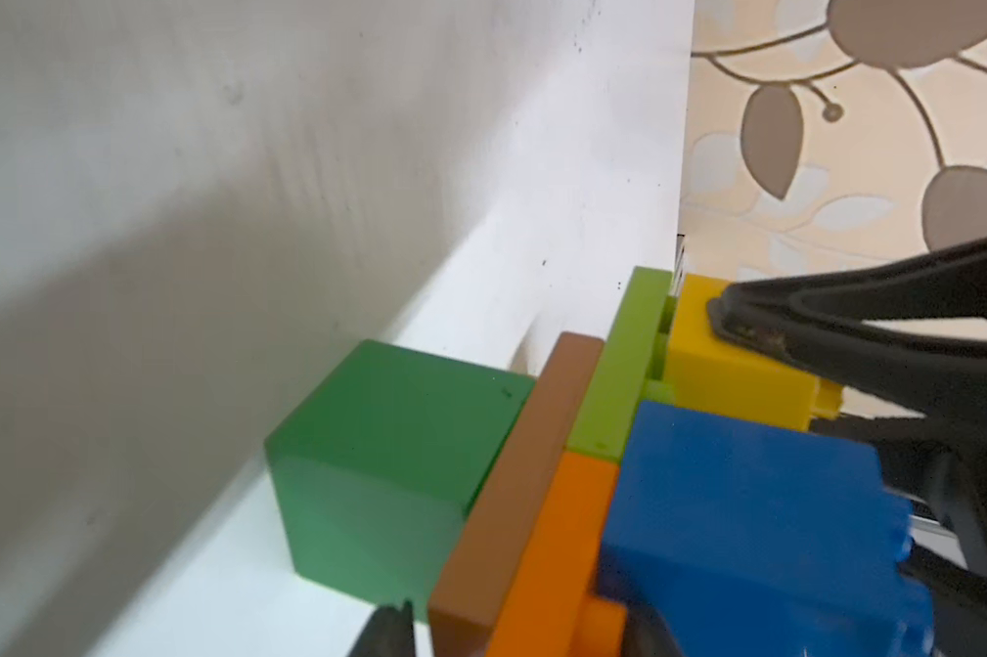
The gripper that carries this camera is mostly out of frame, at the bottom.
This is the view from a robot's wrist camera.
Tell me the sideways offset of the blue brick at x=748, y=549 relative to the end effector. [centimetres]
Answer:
right 3.2cm
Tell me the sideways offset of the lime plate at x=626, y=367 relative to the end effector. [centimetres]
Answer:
right 2.1cm
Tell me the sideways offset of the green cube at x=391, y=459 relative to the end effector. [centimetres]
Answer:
left 2.1cm
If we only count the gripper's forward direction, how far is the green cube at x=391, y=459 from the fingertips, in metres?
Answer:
0.021m
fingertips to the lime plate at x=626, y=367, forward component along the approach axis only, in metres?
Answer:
0.043m
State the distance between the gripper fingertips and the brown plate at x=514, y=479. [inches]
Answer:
0.8in
